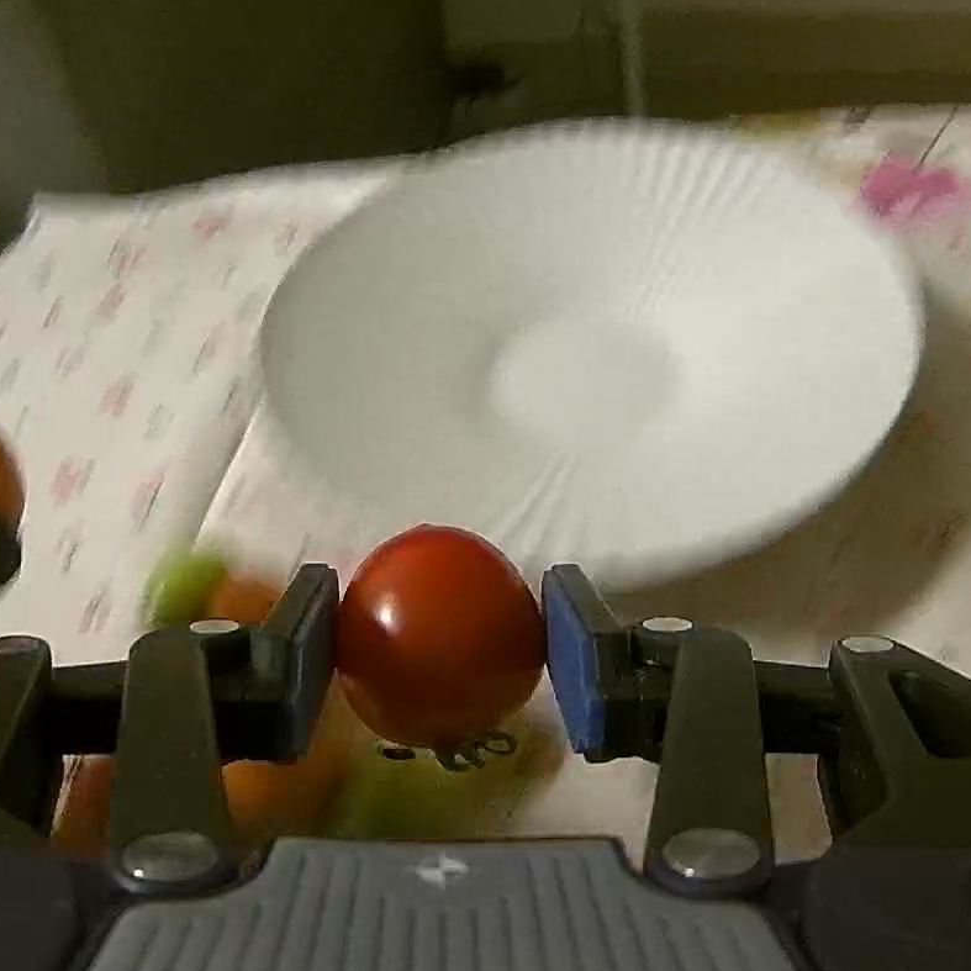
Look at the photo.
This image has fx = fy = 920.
Toward which side of the frame must the red tomato near (x=434, y=617) be moved to get to the white plate near (x=619, y=351)? Say left or right.
Options: right | left

right

Is the red tomato near (x=434, y=617) too wide for the robot's fingers, which open to 2 in?
Options: Yes | No

No

Which way in the image, up or down, should the robot move the white plate near (x=619, y=351) to put it at the red tomato near (x=434, y=617)?
Options: up | down

down

To end up at the red tomato near (x=434, y=617), does the white plate near (x=619, y=351) have to move farther from the camera or closer to it?
Options: farther | closer

closer

